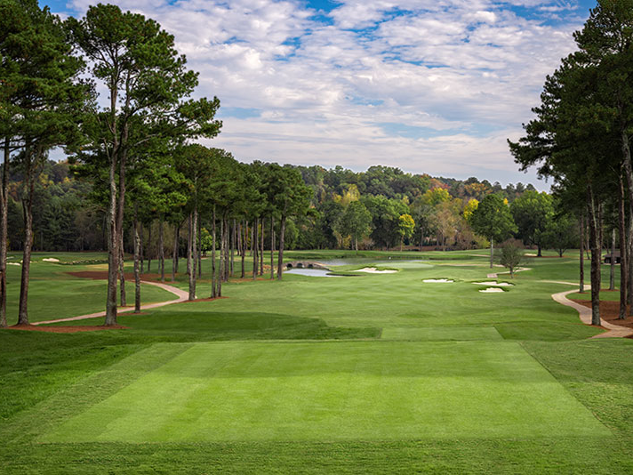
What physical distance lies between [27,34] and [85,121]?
13.1ft

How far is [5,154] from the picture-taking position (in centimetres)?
2351

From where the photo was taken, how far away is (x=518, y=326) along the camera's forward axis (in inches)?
908

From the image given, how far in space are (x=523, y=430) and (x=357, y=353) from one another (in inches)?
245

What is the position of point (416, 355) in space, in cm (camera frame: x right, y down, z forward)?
(247, 291, 1301)

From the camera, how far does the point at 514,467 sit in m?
6.46

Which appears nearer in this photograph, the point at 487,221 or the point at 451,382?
the point at 451,382

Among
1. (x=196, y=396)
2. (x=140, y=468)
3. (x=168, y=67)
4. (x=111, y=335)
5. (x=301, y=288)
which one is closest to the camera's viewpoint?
(x=140, y=468)

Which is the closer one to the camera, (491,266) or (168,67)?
(168,67)

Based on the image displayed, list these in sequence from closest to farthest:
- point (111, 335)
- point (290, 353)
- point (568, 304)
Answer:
1. point (290, 353)
2. point (111, 335)
3. point (568, 304)

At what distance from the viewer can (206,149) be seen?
124 feet

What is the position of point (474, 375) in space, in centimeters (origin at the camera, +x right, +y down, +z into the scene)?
(321, 282, 1065)

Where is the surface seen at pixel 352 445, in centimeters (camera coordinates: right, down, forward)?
(50, 283, 725)

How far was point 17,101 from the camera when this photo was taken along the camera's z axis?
75.5ft

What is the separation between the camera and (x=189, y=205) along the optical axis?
1617 inches

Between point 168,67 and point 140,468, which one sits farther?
point 168,67

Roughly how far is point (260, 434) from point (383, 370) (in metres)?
4.27

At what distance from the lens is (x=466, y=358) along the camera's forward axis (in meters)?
12.3

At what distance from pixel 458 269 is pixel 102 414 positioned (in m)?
62.8

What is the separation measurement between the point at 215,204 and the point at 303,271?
36806 mm

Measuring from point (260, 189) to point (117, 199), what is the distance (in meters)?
26.5

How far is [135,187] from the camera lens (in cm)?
2970

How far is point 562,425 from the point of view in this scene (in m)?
7.71
